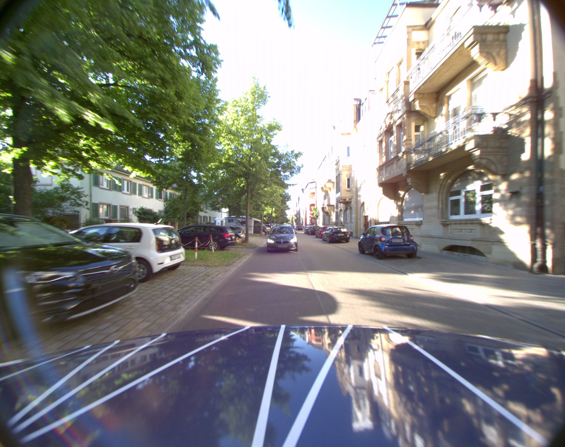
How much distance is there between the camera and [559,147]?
568 centimetres

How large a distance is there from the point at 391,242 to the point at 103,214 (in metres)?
23.0

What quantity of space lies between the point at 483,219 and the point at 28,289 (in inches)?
475

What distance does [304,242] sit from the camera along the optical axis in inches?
756

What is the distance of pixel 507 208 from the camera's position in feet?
21.7

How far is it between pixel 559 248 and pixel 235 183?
48.7ft

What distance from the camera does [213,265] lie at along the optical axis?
7.67m

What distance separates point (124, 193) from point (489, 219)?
27062 millimetres

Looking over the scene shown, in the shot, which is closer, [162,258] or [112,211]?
[162,258]

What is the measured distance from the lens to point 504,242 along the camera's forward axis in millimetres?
6712

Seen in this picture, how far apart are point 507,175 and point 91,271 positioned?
1124cm

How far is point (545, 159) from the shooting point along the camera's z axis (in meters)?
5.88

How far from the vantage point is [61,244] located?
378 cm

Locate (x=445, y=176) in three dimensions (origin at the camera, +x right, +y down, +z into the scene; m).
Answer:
(7.48, -2.25, 9.14)

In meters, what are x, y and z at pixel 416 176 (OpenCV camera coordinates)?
(6.78, -2.52, 10.15)

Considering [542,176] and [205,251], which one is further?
[205,251]

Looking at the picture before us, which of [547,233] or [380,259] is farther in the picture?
[380,259]

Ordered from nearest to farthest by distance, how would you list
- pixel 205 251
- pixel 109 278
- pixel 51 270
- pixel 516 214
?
pixel 51 270 < pixel 109 278 < pixel 516 214 < pixel 205 251

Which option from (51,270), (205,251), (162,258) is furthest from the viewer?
(205,251)

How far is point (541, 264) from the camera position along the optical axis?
5.85 metres

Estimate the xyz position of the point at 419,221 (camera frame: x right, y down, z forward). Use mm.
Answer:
(7786, -218, 11411)

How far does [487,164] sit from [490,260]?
3369 millimetres

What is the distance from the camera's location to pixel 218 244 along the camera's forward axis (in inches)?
439
